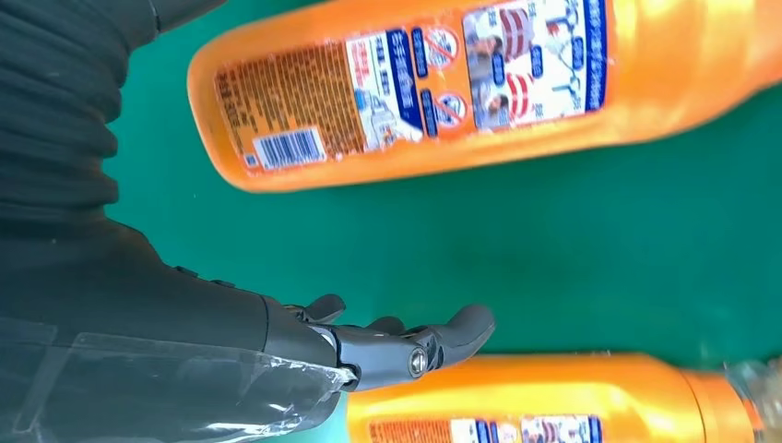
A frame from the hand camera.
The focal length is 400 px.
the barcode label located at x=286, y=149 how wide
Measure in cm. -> My estimate is 1.5 centimeters.
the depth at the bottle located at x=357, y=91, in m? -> 0.169 meters or so.
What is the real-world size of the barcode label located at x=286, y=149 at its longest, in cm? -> Somewhere around 3.2 centimeters.
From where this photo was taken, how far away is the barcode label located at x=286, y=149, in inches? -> Approximately 7.4 inches.
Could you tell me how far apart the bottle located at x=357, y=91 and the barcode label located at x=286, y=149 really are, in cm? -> Roughly 4.5 centimeters in a straight line.
